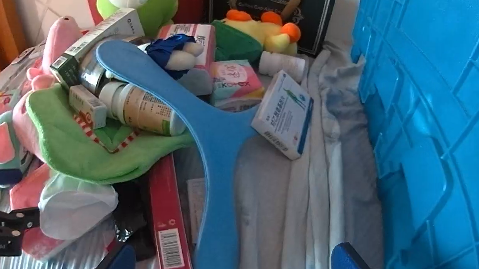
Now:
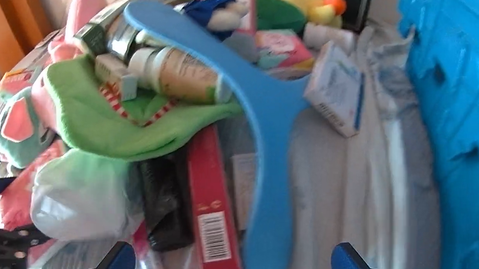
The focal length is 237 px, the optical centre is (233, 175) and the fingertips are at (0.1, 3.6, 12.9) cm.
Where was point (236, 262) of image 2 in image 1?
out of view
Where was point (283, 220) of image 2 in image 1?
[229, 235]
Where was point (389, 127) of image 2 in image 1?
[331, 149]
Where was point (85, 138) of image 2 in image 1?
[64, 162]
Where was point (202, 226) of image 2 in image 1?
[161, 240]
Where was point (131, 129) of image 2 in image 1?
[102, 155]
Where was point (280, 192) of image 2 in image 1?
[226, 211]
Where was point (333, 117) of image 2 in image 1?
[277, 143]
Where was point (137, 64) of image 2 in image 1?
[106, 96]
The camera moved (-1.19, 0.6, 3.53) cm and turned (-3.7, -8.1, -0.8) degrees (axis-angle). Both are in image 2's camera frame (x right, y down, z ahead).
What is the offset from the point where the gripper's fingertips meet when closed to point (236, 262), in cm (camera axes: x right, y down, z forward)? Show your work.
Match in image 1: out of view, so can't triangulate
Estimated depth ≈ 14.7 cm
Right of the camera ≈ 0.2 cm
Down from the camera ≈ 5.7 cm
Offset = (right, down, depth) − fingertips = (0.2, 5.7, 14.7) − (0.1, 3.6, 12.9) = (0.1, 2.1, 1.8) cm
Between the fingers? no
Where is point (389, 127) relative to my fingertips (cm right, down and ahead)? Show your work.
Match in image 1: (331, 149)
Lens distortion: too large to triangulate
Estimated depth ≈ 21.0 cm
Right of the camera ≈ 16.8 cm
Down from the camera ≈ -5.1 cm
Offset = (right, down, depth) − fingertips = (16.8, -5.1, 21.0) − (0.1, 3.6, 12.9) = (16.7, -8.7, 8.1) cm
Between the fingers? no
